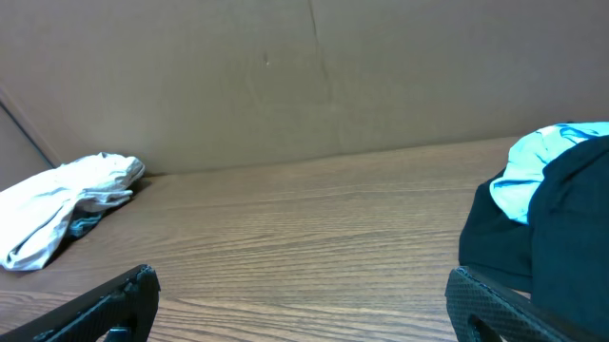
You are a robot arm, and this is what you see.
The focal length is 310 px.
tool tip to the black cloth at (559, 257) (cm):
29.5
